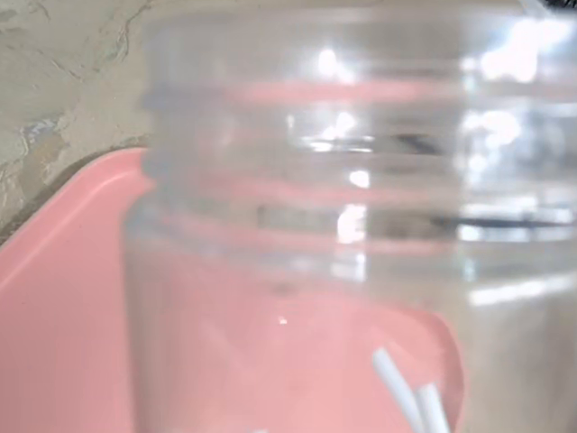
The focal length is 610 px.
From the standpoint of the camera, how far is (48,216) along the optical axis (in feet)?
1.025

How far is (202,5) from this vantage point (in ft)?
1.330

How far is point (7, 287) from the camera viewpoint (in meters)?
0.297

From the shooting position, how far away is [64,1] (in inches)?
15.41

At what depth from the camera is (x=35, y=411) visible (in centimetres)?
27.3

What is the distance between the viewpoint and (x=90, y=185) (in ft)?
1.066

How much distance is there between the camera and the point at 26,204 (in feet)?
1.063

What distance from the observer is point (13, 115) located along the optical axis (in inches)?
13.68
